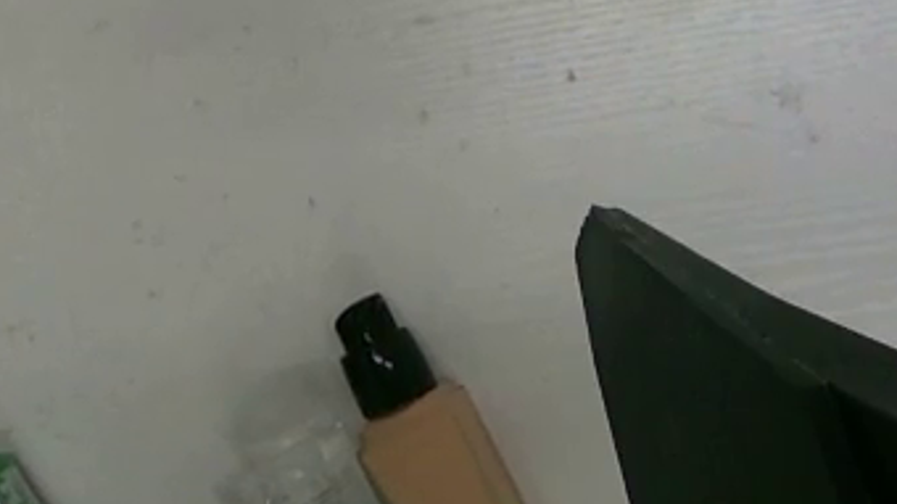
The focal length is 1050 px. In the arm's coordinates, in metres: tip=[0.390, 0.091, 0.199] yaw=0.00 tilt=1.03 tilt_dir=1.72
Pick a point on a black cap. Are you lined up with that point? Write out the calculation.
Black cap: pixel (375, 352)
Where the gripper would land if it went straight down: (435, 241)
Error right in the picture ≈ -0.015 m
Error up in the picture ≈ -0.031 m
Picture right, in the arm's axes = (cos(yaw), sin(yaw)) = (cos(0.00), sin(0.00)) = (1.000, 0.000)
Picture up, in the arm's axes = (-sin(yaw), cos(yaw)) = (0.000, 1.000)
Move = error right · picture right + error up · picture up = -0.015 · (1.000, 0.000) + (-0.031) · (0.000, 1.000) = (-0.015, -0.031) m
New position = tip + move = (0.390, 0.091) + (-0.015, -0.031) = (0.375, 0.060) m
Length of the move = √((-0.015)² + (-0.031)²) = 0.034 m
Lined up (within 0.02 m)? 0.034 ≥ 0.02, so no
